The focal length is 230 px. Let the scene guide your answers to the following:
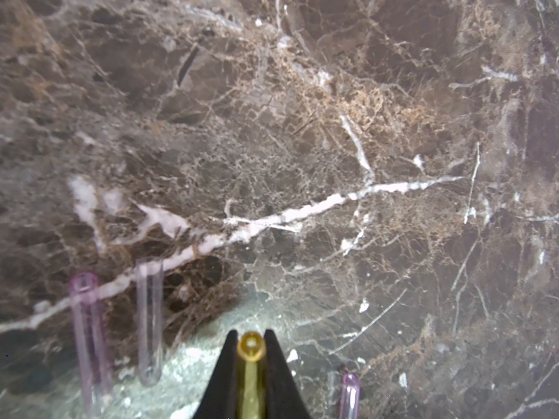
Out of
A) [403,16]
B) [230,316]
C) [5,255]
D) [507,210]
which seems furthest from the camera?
[507,210]

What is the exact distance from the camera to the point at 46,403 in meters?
0.08

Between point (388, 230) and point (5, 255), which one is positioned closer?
point (5, 255)

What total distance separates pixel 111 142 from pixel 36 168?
25mm

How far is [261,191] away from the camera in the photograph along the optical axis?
0.11 metres

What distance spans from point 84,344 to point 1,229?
4.8 cm

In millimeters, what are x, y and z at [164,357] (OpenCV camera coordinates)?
(-50, 59, 95)

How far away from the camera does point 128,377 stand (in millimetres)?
89

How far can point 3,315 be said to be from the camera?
6.9cm

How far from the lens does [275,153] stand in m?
0.11

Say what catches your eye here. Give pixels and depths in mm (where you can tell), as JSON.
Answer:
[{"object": "clear cap", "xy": [148, 318]}, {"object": "yellow cap", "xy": [251, 381], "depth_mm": 74}]

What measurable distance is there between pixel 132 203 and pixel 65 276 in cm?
3.4

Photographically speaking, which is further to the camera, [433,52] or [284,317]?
[433,52]

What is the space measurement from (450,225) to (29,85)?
238mm

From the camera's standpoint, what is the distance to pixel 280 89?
0.11 meters

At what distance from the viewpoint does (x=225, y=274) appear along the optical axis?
10.5 centimetres

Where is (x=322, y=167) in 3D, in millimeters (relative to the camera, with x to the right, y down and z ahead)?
(21, -21, 126)

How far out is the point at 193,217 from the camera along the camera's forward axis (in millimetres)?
97
